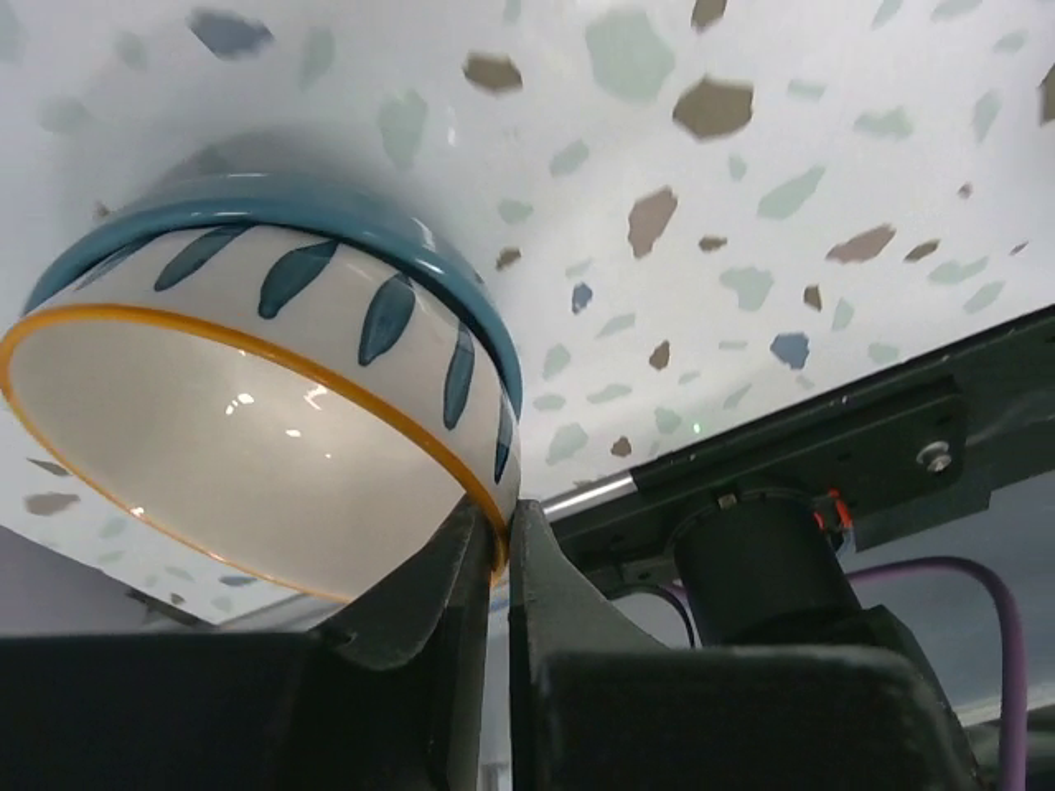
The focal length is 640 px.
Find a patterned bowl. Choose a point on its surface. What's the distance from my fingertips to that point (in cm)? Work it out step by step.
Where the fingertips would meet: at (502, 507), depth ≈ 14.8 cm
Patterned bowl: at (257, 386), depth ≈ 16.5 cm
Ahead = object depth − fingertip depth = 16.5 − 14.8 = 1.7 cm
Right of the fingertips ≈ -6.4 cm
Down from the fingertips ≈ -2.8 cm
Total distance = √(ahead² + right² + down²) = √(1.7² + (-6.4)² + (-2.8)²) = 7.2 cm
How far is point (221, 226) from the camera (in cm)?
11.8
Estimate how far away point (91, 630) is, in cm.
28.7
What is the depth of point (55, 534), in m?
0.249
